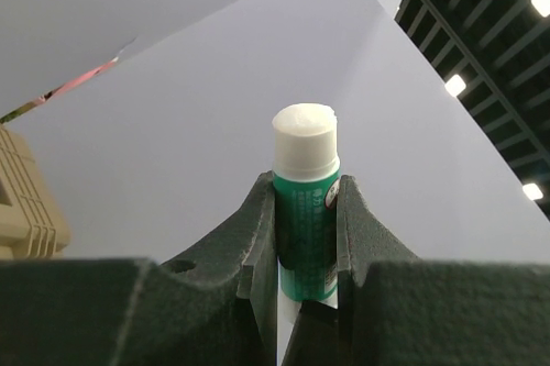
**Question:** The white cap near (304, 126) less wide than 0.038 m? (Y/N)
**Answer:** Y

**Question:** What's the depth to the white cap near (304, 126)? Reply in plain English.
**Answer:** Depth: 0.112 m.

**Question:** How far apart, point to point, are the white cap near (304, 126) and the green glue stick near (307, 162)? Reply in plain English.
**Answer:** That's roughly 0.010 m.

